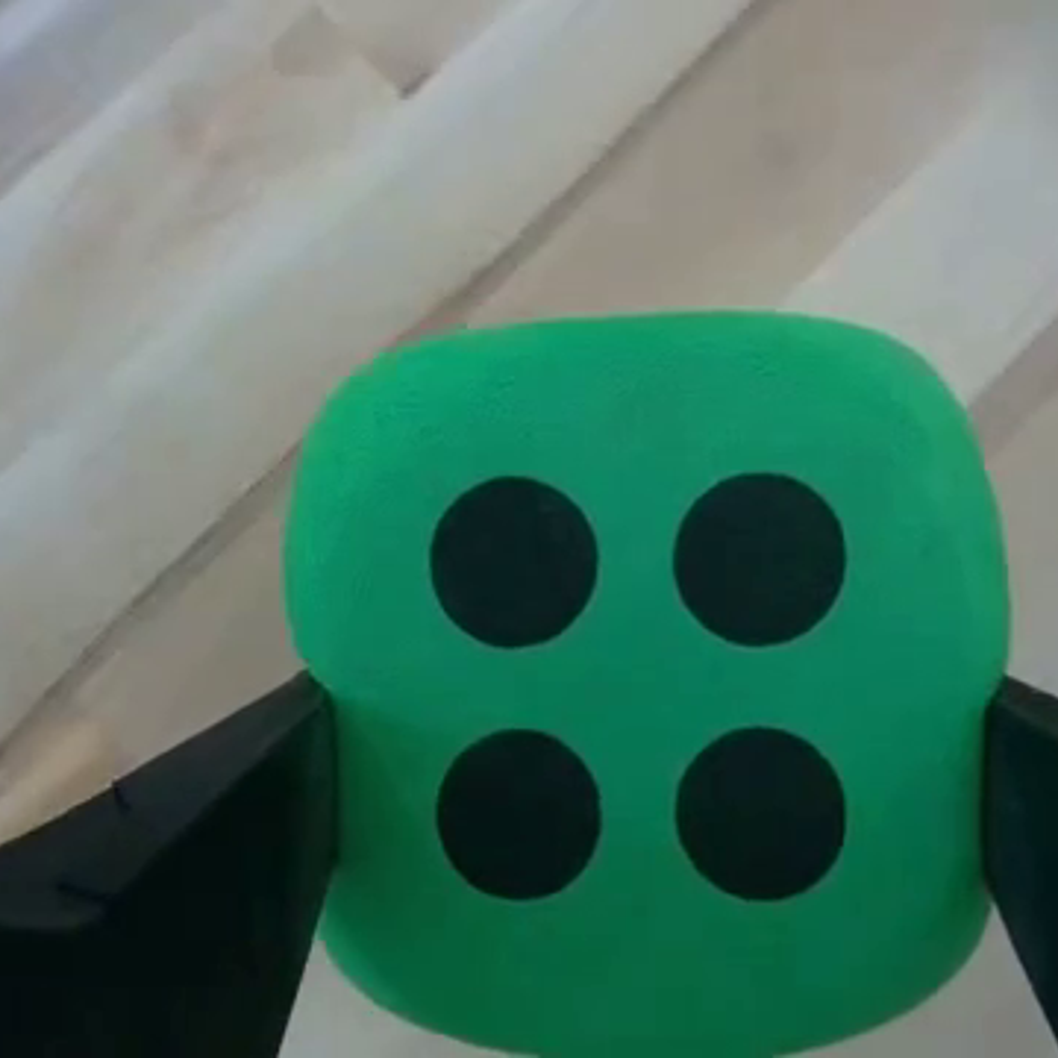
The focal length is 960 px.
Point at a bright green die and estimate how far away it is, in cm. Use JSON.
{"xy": [650, 556], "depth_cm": 9.6}
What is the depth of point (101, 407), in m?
0.20
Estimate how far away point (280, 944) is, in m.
0.08
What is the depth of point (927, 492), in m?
0.09
